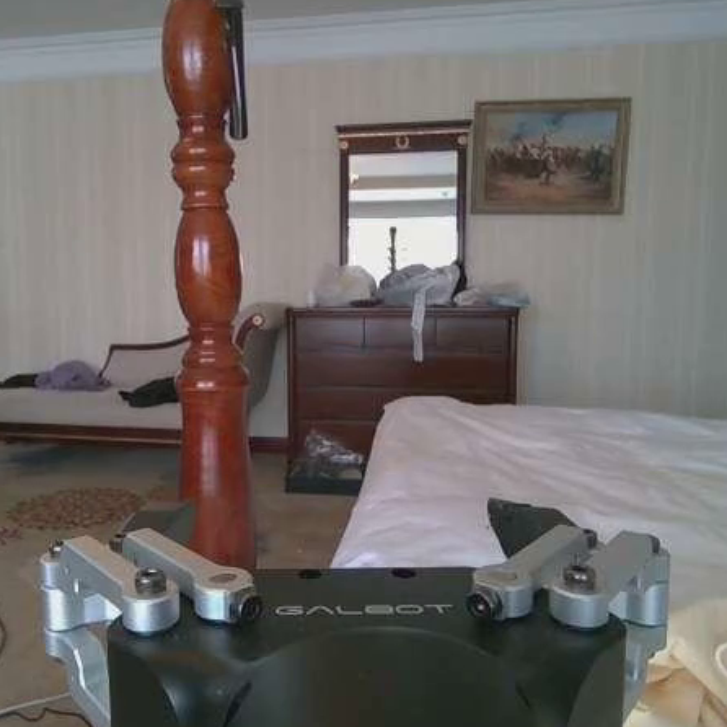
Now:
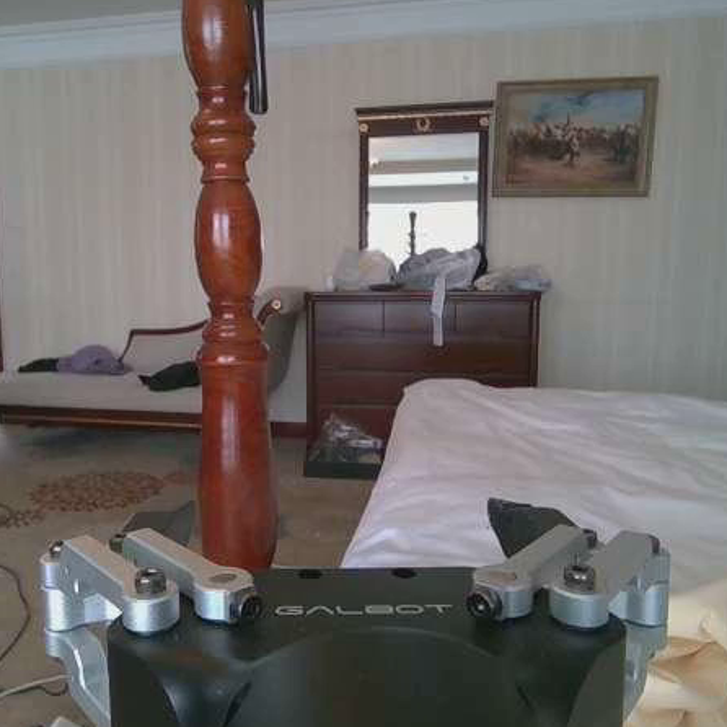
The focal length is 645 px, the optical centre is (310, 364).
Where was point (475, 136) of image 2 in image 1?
[453, 153]
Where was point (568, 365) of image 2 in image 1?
[545, 382]
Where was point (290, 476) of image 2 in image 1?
[272, 492]
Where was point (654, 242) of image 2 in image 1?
[629, 258]
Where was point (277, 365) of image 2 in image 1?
[258, 383]
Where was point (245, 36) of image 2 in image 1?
[224, 69]
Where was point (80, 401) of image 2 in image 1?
[59, 418]
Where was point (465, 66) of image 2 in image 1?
[443, 85]
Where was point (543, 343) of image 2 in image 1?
[522, 358]
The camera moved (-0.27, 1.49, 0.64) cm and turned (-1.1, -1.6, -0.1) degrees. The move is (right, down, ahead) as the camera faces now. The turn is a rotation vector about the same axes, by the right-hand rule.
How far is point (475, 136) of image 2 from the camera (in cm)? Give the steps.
Match in image 1: (453, 153)
Lens distortion: small
Corrected for the turn = (453, 153) rotated by (1.1, 1.6, 0.1) degrees = (473, 138)
Shift in x = 473 − 475 = -2 px, too small to triangulate
Depth by eye ≈ 350.5 cm
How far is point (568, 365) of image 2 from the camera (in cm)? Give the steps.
Match in image 1: (545, 382)
Lens distortion: small
Corrected for the turn = (545, 382) rotated by (1.1, 1.6, 0.1) degrees = (566, 370)
Shift in y = 370 − 365 = 5 px, too small to triangulate
Depth by eye ≈ 359.5 cm
